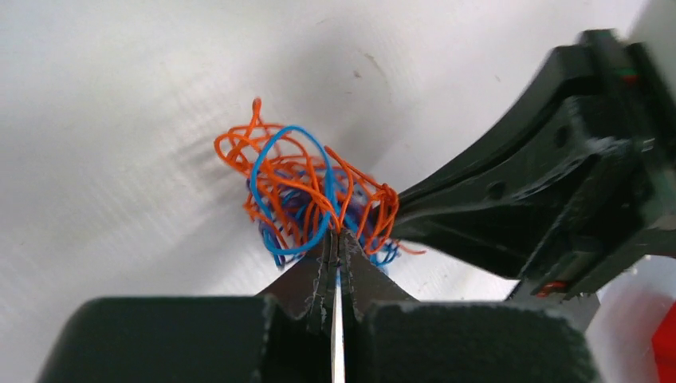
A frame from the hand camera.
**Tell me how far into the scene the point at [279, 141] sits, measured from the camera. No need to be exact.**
I'd say 20 cm.

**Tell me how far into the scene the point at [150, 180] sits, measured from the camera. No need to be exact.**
I'd say 17 cm.

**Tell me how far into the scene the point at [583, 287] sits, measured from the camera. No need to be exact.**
I'd say 15 cm.

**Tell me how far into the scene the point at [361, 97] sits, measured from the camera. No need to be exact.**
I'd say 23 cm.

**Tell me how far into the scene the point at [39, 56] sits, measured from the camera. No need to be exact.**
I'd say 15 cm.

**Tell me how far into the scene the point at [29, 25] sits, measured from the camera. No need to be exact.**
I'd say 14 cm.

